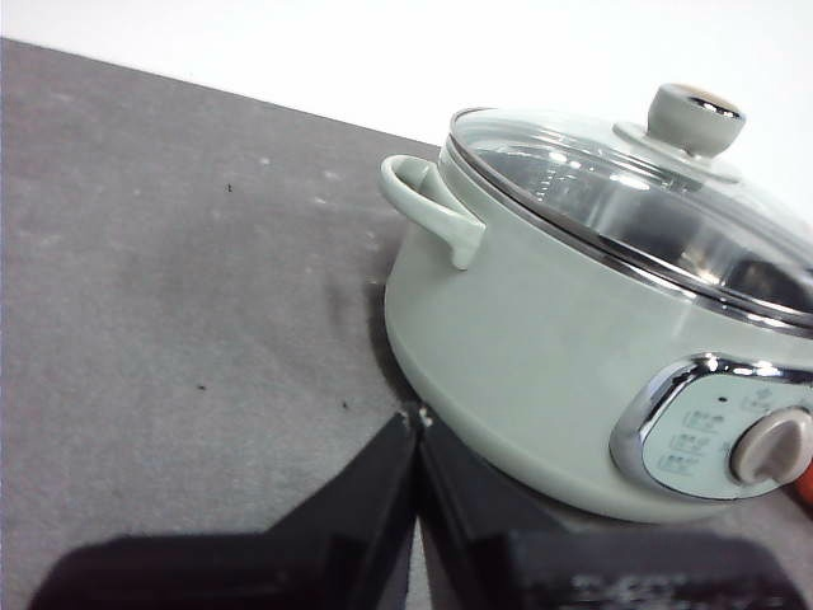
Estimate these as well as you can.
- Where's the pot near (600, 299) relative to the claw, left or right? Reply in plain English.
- Looks like right.
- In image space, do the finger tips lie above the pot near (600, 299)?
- No.
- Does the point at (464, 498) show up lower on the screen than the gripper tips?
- Yes.
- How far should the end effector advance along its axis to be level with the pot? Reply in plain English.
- It's 0.102m.
